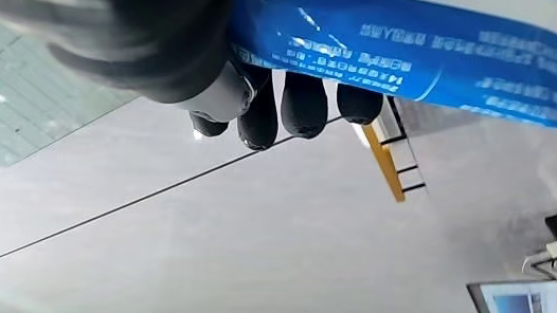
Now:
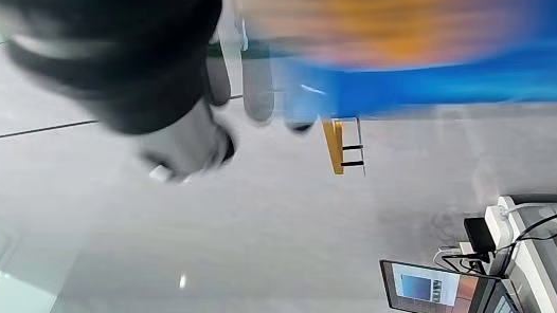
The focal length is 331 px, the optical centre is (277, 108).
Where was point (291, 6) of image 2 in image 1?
moved
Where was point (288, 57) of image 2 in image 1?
moved
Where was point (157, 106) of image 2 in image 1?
moved
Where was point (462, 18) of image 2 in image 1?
moved
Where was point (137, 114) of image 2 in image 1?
moved
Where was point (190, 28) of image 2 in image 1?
on the gripper
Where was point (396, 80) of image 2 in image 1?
moved
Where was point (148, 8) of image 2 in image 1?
on the gripper
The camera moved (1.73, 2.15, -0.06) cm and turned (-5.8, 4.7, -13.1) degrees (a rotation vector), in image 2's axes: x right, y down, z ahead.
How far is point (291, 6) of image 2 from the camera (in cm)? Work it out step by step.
In image 1: it moved, so can't triangulate
Estimated depth ≈ 10.3 cm
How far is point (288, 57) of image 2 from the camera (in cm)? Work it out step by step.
In image 1: it moved, so can't triangulate
Estimated depth ≈ 11.3 cm
